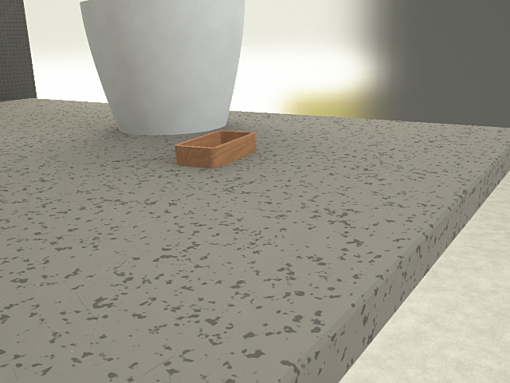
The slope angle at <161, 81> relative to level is 77°.
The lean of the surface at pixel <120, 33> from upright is 7°.
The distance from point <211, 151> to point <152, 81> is 19 cm.
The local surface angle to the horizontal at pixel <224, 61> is 78°.
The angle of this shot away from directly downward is 74°.
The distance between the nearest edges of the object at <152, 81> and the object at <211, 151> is 10 cm.
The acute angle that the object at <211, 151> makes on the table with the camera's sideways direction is 64°.
